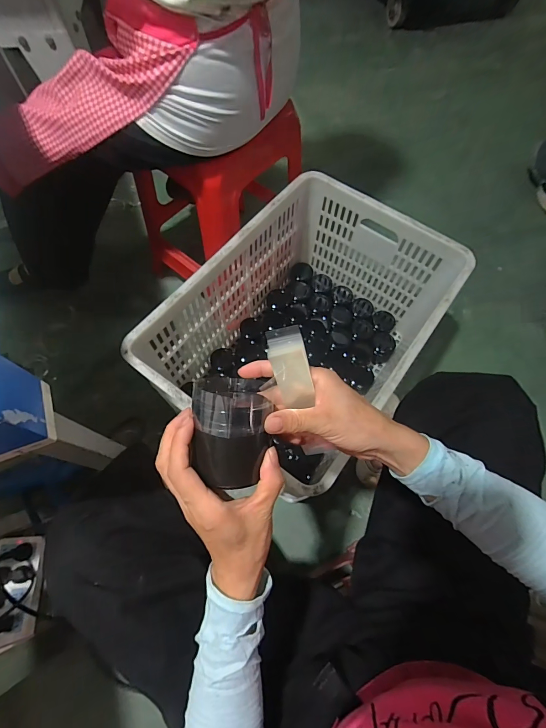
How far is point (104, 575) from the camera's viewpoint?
0.38 meters

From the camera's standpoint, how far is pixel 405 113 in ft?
4.73

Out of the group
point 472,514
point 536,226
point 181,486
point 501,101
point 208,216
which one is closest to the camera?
point 181,486

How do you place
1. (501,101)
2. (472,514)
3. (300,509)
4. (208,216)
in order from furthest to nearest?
(501,101), (300,509), (208,216), (472,514)

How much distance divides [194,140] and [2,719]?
3.617 ft

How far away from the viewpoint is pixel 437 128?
4.553 feet

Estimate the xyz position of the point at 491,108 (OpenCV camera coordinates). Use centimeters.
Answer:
(85.6, -100.0, 133.0)

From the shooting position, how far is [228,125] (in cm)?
57.2

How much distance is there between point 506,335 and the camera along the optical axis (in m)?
1.12

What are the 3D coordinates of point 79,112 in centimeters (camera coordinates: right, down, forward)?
(-31.5, -40.9, 55.4)

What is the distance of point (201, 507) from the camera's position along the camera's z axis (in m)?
0.25

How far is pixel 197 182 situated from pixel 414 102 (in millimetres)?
1321

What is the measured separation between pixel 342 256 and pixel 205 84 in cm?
51.1

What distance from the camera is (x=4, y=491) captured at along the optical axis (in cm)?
74.9

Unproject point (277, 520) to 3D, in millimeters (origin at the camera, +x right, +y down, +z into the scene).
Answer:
(11, 363, 790)

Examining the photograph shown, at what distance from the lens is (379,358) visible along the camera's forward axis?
937 mm

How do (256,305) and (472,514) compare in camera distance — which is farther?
(256,305)

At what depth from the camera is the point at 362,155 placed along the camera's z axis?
1.07 meters

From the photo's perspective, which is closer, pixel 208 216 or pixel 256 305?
pixel 208 216

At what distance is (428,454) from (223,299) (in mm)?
603

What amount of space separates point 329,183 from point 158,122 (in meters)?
0.38

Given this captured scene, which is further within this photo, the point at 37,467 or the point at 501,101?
the point at 501,101

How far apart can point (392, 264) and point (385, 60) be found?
1.26 m
